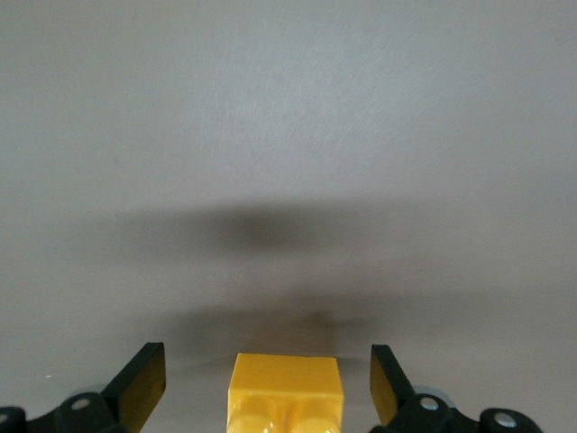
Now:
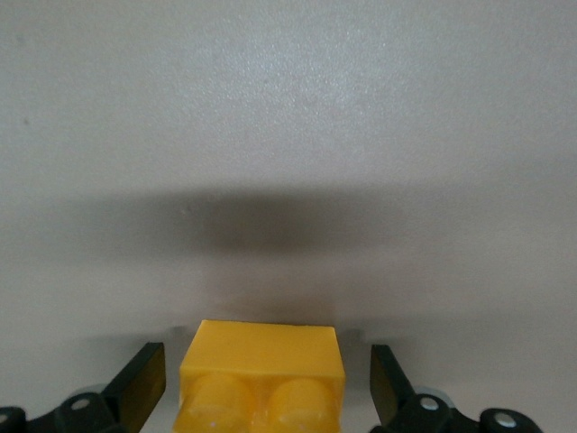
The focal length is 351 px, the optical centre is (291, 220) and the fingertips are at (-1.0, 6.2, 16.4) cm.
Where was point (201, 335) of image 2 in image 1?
[239, 364]
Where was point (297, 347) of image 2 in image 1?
[309, 374]
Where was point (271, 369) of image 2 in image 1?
[290, 390]
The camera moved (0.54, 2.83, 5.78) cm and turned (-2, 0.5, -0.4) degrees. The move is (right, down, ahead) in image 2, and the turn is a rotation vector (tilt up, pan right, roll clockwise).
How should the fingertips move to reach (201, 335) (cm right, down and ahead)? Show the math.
Same point in image 1: (239, 364)
Lens distortion: small
Without the rotation = (239, 364) rotated by (2, -0.5, 0.4) degrees = (236, 350)
Shift in x = 236 - 201 = 35 px
Pixels from centre = 236 - 291 = -55 px
Depth = (focal length × move right - pixels from centre × move ahead) / shift = (351 × 0.54 - (-55) × 5.78) / 35 = (189.54 - (-317.9)) / 35 = 507.44 / 35 = 14.5 cm
Right of the camera = (x - centre x) × depth / focal length = (201 - 291) × 14.5 / 351 = -3.7 cm
Down from the camera = (y - centre y) × depth / focal length = (335 - 220) × 14.5 / 351 = 4.8 cm
Offset = (right, down, depth) - fingertips = (-3.7, 4.8, 14.5) - (-1.0, 6.2, 16.4) = (-2.7, -1.4, -1.9) cm
Would closing now pinch that exact spot? maybe
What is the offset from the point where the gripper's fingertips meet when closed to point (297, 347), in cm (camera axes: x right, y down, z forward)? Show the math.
Same point in image 1: (309, 374)
Lens distortion: small
Without the rotation = (309, 374) rotated by (2, -0.5, 0.4) degrees = (305, 360)
Shift in y = 360 - 347 = 13 px
Pixels from centre = 360 - 220 = 140 px
Depth = (focal length × move down - pixels from centre × move ahead) / shift = (351 × 2.83 - 140 × 5.78) / 13 = (993.33 - 809.2) / 13 = 184.13 / 13 = 14.2 cm
Right of the camera = (x - centre x) × depth / focal length = (297 - 291) × 14.2 / 351 = 0.2 cm
Down from the camera = (y - centre y) × depth / focal length = (347 - 220) × 14.2 / 351 = 5.1 cm
Offset = (right, down, depth) - fingertips = (0.2, 5.1, 14.2) - (-1.0, 6.2, 16.4) = (1.2, -1.1, -2.2) cm
Would closing now pinch that exact spot? maybe
